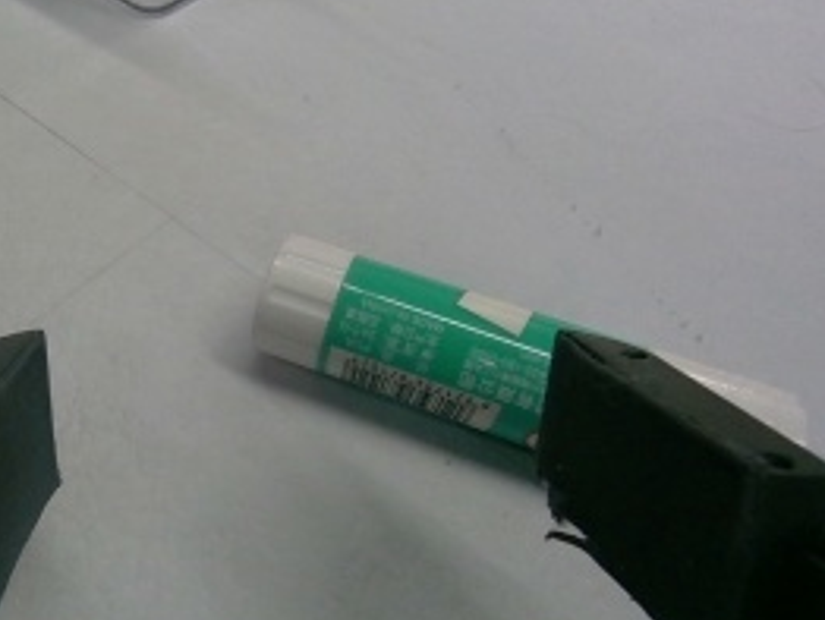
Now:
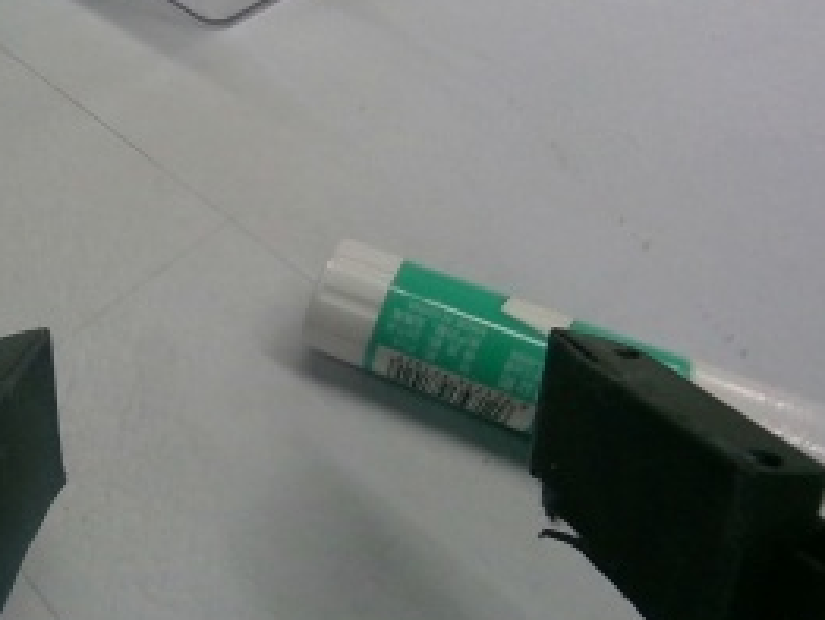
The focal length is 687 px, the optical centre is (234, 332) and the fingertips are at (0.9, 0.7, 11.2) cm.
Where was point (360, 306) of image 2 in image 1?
[311, 306]
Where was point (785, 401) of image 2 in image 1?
[747, 388]
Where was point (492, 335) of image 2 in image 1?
[451, 332]
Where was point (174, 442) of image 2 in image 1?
[119, 457]
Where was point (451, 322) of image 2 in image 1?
[408, 320]
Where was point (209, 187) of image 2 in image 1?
[148, 183]
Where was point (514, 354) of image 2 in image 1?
[475, 351]
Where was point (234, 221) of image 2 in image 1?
[176, 219]
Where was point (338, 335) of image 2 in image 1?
[289, 336]
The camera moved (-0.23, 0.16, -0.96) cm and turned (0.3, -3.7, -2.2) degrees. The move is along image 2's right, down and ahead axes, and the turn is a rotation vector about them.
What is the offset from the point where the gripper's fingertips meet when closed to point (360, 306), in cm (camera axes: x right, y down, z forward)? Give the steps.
Match in image 1: (311, 306)
Lens distortion: small
With the camera's turn undone = (311, 306) rotated by (-0.3, 3.7, 2.2) degrees = (357, 313)
Shift in y = 313 - 306 = 7 px, too small to triangulate
Depth ≈ 14.2 cm
Right of the camera = (x - centre x) · depth / focal length = (360 - 234) · 14.2 / 687 = 2.6 cm
Down from the camera = (y - centre y) · depth / focal length = (306 - 332) · 14.2 / 687 = -0.5 cm
Offset = (right, down, depth) - fingertips = (2.6, -0.5, 14.2) - (0.9, 0.7, 11.2) = (1.7, -1.2, 3.0) cm
Would the fingertips close on that exact spot? no
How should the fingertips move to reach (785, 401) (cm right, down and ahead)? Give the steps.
Match in image 1: (747, 388)
Lens distortion: small
With the camera's turn undone = (747, 388) rotated by (-0.3, 3.7, 2.2) degrees = (817, 416)
Shift in x = 817 - 785 = 32 px
Pixels from centre = 817 - 234 = 583 px
Depth = (focal length · move right - pixels from centre · move ahead) / shift = (687 · (-0.23) - 583 · (-0.96)) / 32 = (-158.01 - (-559.68)) / 32 = 401.67 / 32 = 12.6 cm
Right of the camera = (x - centre x) · depth / focal length = (785 - 234) · 12.6 / 687 = 10.1 cm
Down from the camera = (y - centre y) · depth / focal length = (401 - 332) · 12.6 / 687 = 1.3 cm
Offset = (right, down, depth) - fingertips = (10.1, 1.3, 12.6) - (0.9, 0.7, 11.2) = (9.2, 0.6, 1.4) cm
Would the fingertips close on that exact spot? no
